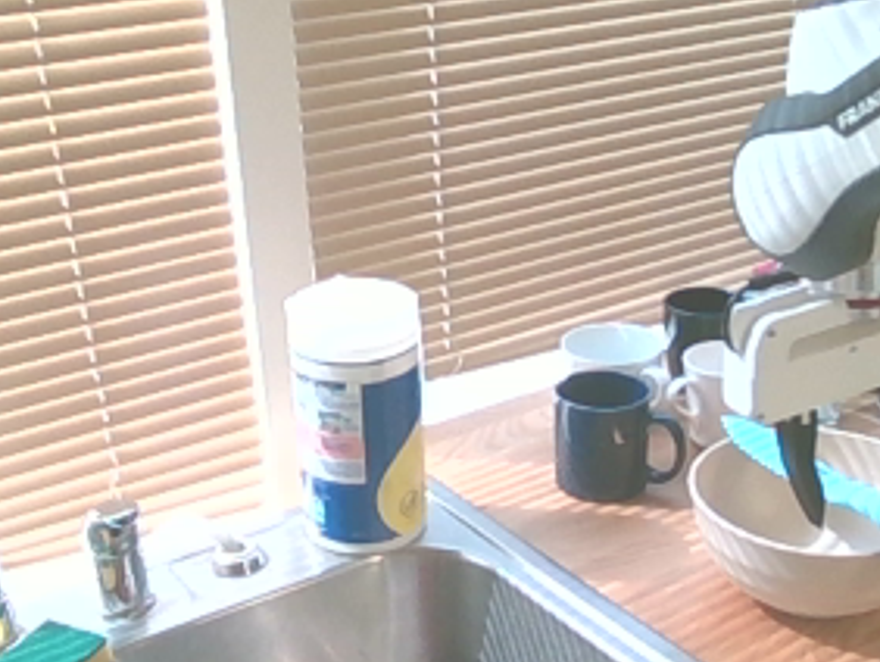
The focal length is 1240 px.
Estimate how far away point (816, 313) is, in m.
0.775
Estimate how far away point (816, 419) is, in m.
0.813
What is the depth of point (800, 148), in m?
0.617
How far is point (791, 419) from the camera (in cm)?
80.7
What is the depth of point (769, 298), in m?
0.778
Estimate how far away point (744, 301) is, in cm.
77.4
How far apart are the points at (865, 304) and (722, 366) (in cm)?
9.5
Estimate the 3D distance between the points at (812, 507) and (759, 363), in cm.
12.8
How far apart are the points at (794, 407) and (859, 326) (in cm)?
6.6
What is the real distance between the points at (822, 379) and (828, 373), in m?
0.006
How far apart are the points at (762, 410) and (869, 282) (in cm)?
10.2
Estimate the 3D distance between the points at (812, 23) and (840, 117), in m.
0.154
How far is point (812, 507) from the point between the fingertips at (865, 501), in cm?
5.4
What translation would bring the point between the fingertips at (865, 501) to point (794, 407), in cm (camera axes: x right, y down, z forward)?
-7.3, -6.7, -7.0
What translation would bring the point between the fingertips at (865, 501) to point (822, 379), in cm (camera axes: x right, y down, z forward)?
-5.5, -8.5, -7.2
